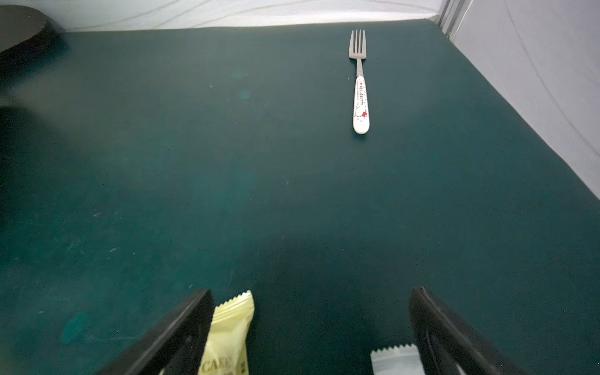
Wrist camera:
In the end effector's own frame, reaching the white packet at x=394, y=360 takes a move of 4.8 cm right, 4.6 cm down and 0.3 cm forward.
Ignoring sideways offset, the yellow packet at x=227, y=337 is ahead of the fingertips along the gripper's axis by 0.7 cm.
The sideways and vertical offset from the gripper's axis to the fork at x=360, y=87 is 6.7 cm right and 7.3 cm up.
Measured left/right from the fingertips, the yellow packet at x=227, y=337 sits 4.6 cm left.
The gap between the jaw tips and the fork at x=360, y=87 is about 24.3 cm.
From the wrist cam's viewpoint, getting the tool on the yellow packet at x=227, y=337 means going down.
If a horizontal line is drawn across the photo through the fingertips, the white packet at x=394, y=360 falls below it.
